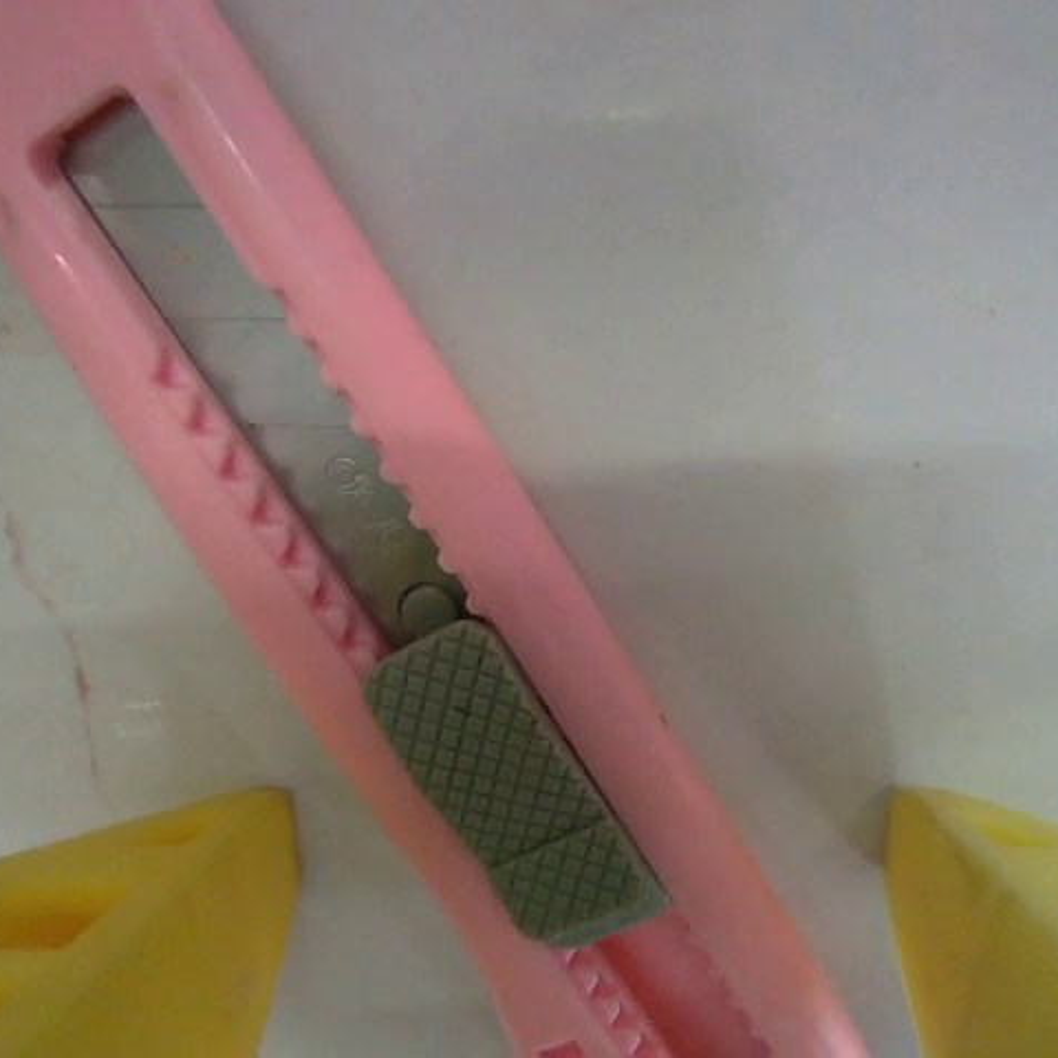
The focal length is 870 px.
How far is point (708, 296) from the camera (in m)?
0.075
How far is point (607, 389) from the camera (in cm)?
7.7
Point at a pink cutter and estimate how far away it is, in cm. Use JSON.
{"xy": [719, 975], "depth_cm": 9.1}
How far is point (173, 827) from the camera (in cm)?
8.2
